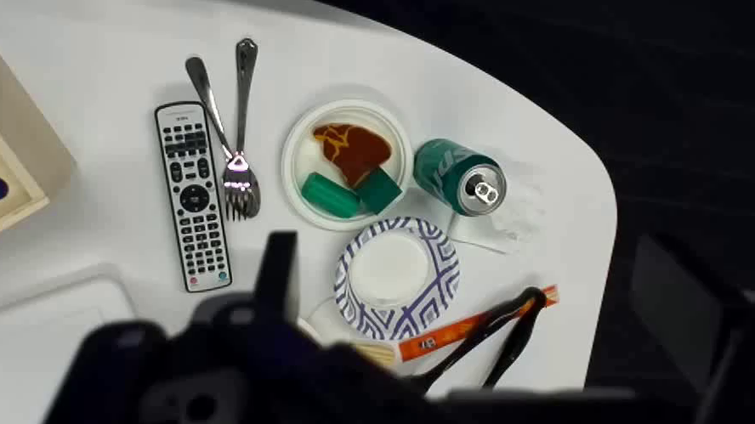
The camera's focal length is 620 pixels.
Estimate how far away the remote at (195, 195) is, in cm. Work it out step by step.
Actual size ~ 4.9 cm
Edges: (170, 200), (217, 192)
Size in the image = sqrt((217 - 170)**2 + (200 - 192)**2) = 48 px
Distance = focal length * actual size / size in the image = 620 * 4.9 / 48 = 63.3 cm
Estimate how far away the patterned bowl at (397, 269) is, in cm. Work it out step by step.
Actual size ~ 15.1 cm
Edges: (350, 323), (443, 231)
Size in the image = sqrt((443 - 350)**2 + (323 - 231)**2) = 131 px
Distance = focal length * actual size / size in the image = 620 * 15.1 / 131 = 71.5 cm
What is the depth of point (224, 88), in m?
0.653
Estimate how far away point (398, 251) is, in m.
0.743
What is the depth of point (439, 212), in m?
0.750
